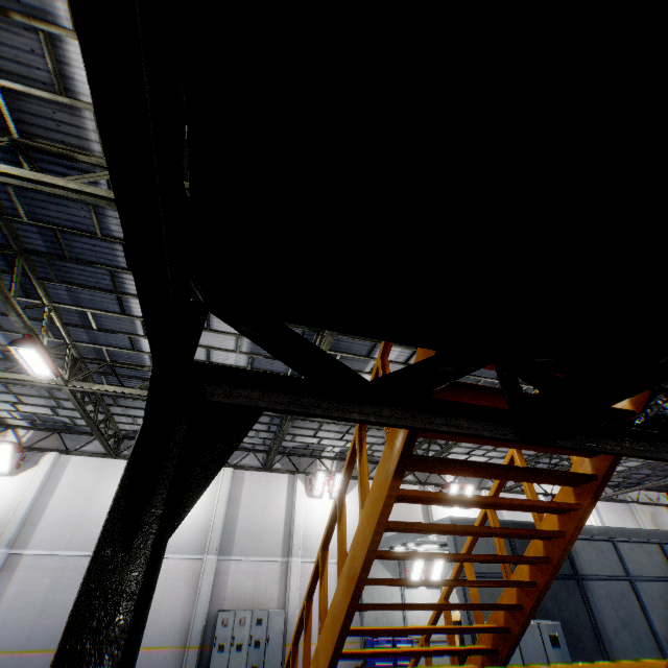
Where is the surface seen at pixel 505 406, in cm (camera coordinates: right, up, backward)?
(148, -62, -287)

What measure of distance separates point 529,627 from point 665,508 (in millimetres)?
26353

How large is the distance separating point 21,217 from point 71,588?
48.3 ft

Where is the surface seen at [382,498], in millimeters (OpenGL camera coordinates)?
(417, -1412, -2869)

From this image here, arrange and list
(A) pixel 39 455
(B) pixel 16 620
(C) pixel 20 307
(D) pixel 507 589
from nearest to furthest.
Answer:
(D) pixel 507 589 → (C) pixel 20 307 → (B) pixel 16 620 → (A) pixel 39 455

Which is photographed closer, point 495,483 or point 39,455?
point 495,483

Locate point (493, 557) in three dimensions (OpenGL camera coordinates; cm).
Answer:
(161, -226, -337)

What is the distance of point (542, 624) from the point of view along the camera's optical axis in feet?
27.0

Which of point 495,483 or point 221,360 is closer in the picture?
point 495,483

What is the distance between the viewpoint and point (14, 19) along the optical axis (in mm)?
4758

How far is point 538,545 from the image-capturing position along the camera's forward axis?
369 centimetres

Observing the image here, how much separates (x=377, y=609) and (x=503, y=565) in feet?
5.92

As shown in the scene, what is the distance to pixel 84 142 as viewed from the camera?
241 inches

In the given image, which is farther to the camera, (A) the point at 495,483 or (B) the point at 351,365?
(B) the point at 351,365

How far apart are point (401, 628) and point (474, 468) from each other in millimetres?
2115

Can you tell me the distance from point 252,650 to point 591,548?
1321cm

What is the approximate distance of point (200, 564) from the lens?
15109 mm

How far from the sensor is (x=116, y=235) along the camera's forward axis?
769 centimetres

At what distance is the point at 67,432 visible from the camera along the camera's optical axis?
16625 mm

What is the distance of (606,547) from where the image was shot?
10.7 metres

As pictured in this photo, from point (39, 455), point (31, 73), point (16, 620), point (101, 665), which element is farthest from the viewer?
point (39, 455)

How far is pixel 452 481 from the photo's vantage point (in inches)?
777

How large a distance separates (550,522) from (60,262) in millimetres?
10987
